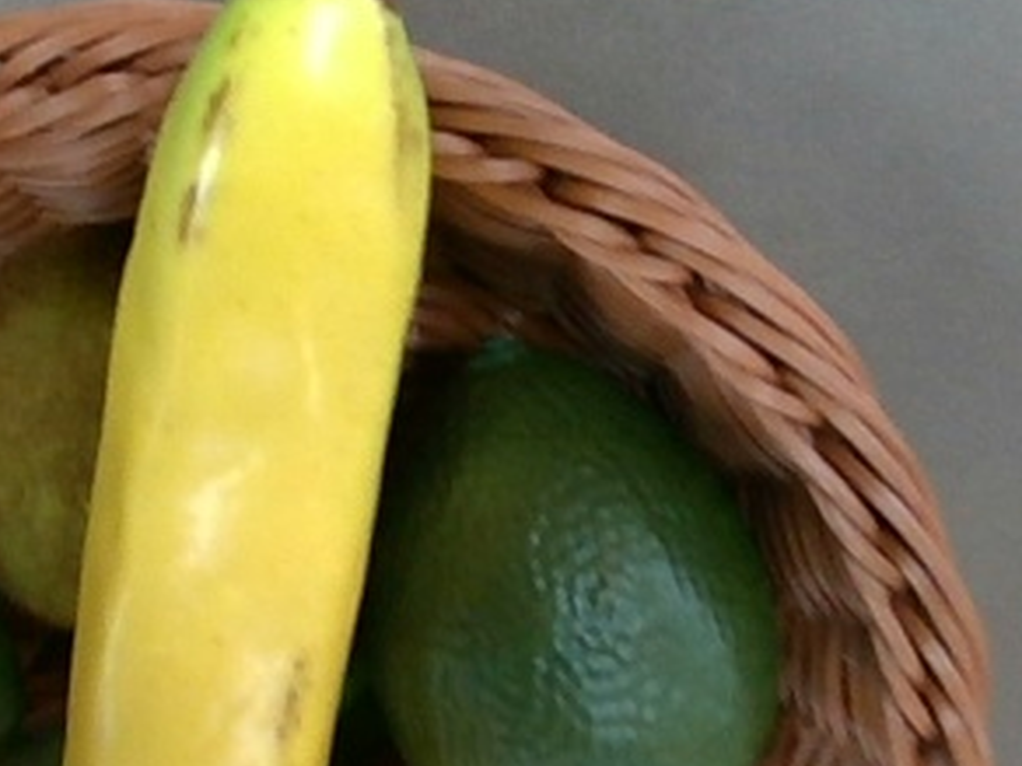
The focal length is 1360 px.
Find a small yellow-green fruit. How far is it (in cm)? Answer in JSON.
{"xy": [22, 417], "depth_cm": 20.7}
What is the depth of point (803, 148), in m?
0.237
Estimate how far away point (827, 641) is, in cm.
21.5
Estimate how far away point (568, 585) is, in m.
0.192
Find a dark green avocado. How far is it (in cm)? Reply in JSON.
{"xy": [572, 610], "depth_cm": 19.2}
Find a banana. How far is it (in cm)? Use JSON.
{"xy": [222, 627], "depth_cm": 17.8}
